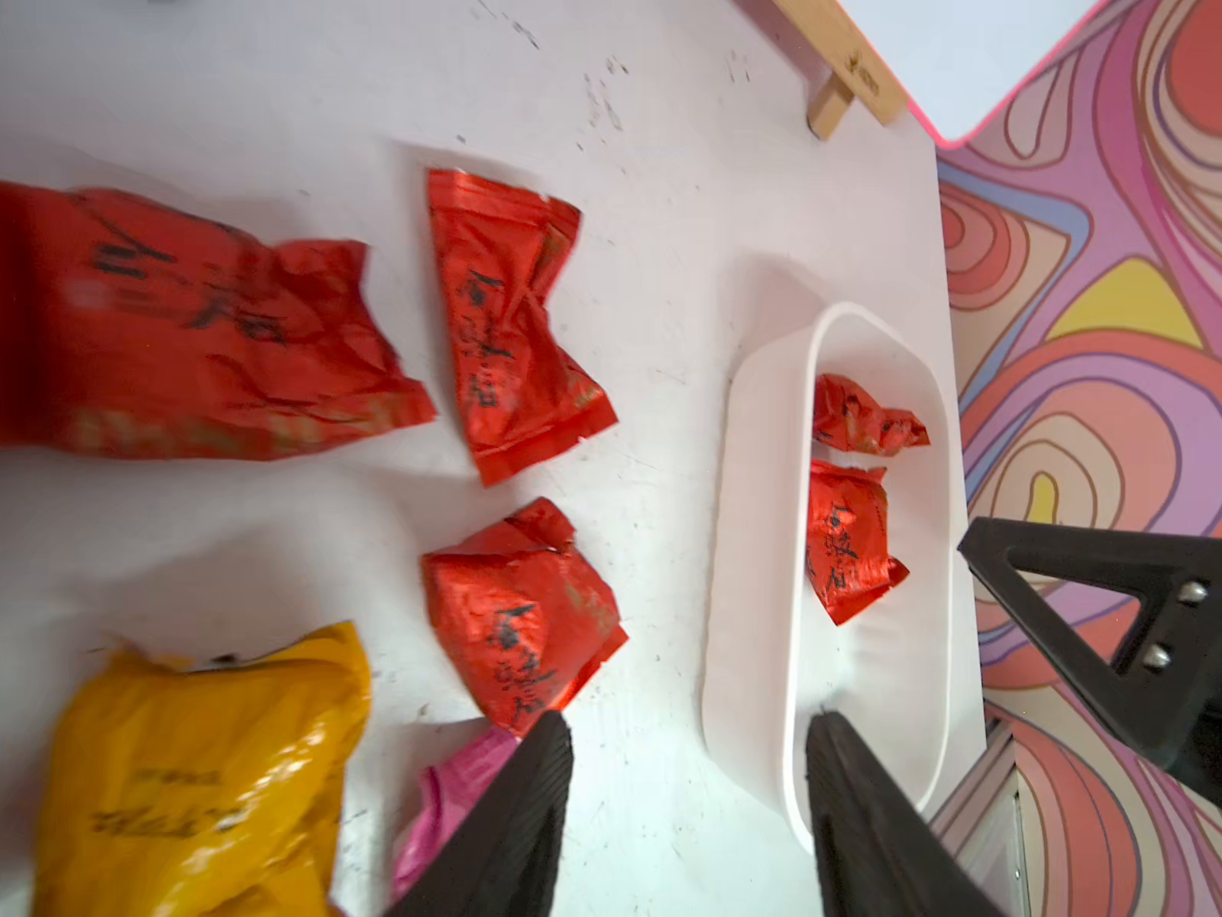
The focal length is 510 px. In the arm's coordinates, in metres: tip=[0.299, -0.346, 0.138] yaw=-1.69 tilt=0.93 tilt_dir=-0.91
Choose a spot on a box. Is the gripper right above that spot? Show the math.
Box: at (744, 555)
Spot straight below the gripper: (489, 655)
Error right in the picture ≈ 0.127 m
Error up in the picture ≈ 0.022 m
Picture right, in the arm's axes = (cos(yaw), sin(yaw)) = (cos(-1.69), sin(-1.69)) = (-0.119, -0.993)
Picture up, in the arm's axes = (-sin(yaw), cos(yaw)) = (0.993, -0.119)
Move = error right × picture right + error up × picture up = 0.127 × (-0.119, -0.993) + 0.022 × (0.993, -0.119) = (0.007, -0.129) m
New position = tip + move = (0.299, -0.346) + (0.007, -0.129) = (0.306, -0.475) m
Length of the move = √(0.007² + (-0.129)²) = 0.129 m
Lined up (within 0.02 m)? 0.129 ≥ 0.02, so no
